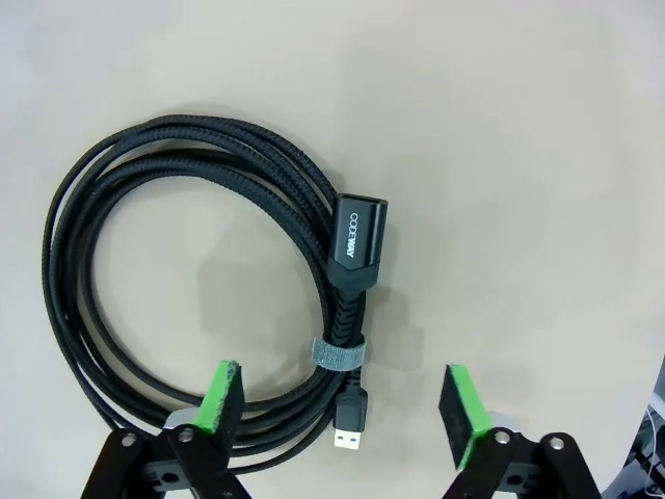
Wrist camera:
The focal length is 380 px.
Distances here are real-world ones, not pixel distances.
Q: What's the as-the-crow-flies distance from the point at x=538, y=119 to the point at x=616, y=315? Spell it out.
A: Eleven centimetres
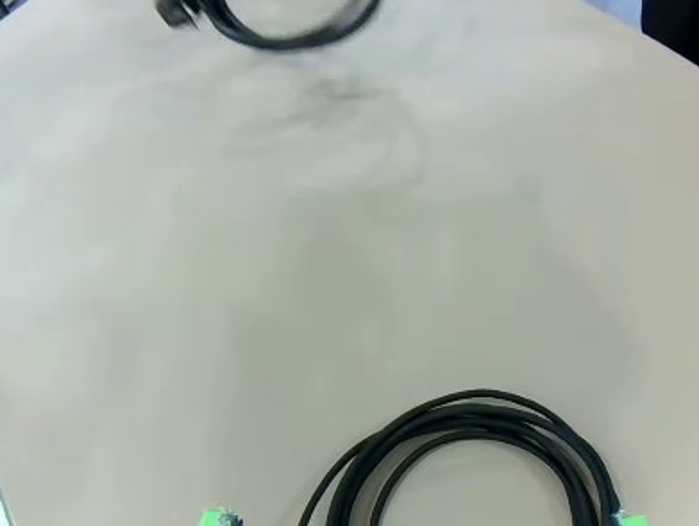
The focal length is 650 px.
Q: What's the as-the-crow-flies distance from the table at pixel x=544, y=258 to the point at x=45, y=246? Spell it out.
A: Thirty-nine centimetres
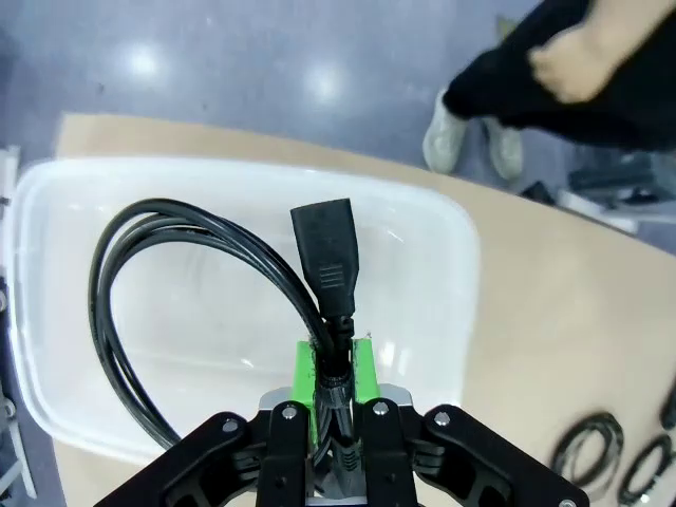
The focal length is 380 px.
Q: What's the as-the-crow-flies distance from the point at x=373, y=217 to the point at x=613, y=414? Spell it out.
A: Forty-five centimetres
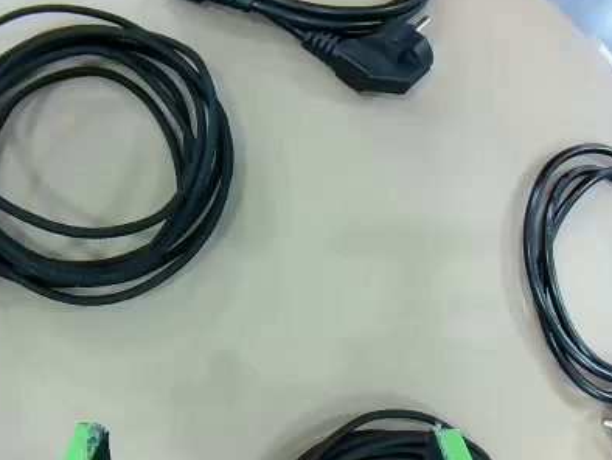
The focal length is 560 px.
Q: What's the as-the-crow-flies distance from the point at x=597, y=425 to the point at x=232, y=258? Spell it out.
A: Twenty-four centimetres
